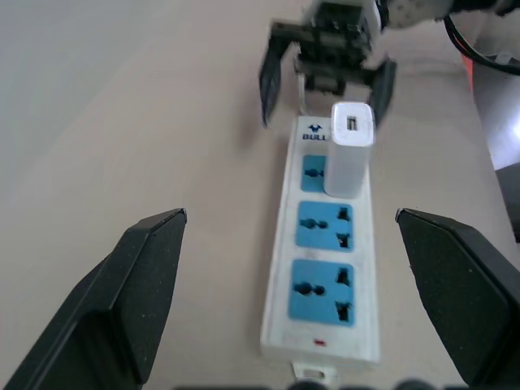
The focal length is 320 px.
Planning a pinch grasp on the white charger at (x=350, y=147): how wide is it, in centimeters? roughly 2.3 centimeters
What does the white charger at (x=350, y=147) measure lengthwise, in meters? About 0.059 meters.
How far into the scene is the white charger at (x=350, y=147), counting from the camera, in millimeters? Somewhere near 176 millimeters.
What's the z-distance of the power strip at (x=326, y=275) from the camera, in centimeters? 17.7 centimeters.
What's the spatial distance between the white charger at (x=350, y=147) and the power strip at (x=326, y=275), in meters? Estimated: 0.072 meters.
